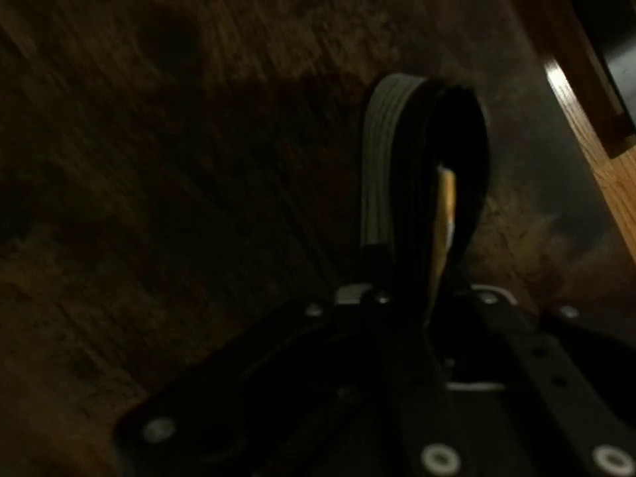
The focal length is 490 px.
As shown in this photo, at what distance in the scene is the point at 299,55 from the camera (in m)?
0.219

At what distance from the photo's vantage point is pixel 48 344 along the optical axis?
24.6 cm

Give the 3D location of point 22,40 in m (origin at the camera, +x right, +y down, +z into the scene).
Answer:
(-0.127, -0.085, 0.210)

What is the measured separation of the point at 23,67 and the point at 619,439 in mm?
246

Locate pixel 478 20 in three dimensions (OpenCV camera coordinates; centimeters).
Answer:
(7.3, -9.9, 22.0)

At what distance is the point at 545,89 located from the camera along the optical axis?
23.0 cm

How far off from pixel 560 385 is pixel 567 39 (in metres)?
1.145

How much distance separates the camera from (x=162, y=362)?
0.251 metres

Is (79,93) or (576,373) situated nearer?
(576,373)

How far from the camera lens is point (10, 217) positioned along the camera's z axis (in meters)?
0.230

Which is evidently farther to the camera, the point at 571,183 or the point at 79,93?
the point at 571,183

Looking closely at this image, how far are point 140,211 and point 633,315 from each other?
264mm

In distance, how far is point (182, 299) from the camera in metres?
0.242

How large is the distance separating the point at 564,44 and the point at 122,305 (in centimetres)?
109.5

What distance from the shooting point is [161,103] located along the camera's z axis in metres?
0.218

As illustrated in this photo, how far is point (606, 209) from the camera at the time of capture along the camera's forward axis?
0.816 feet

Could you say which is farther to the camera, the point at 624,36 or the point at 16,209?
the point at 624,36
